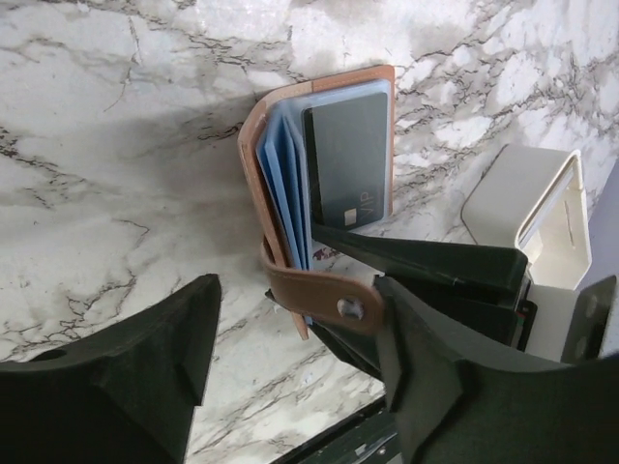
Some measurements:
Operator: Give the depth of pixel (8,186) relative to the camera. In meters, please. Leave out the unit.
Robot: 0.144
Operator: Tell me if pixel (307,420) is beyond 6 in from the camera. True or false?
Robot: true
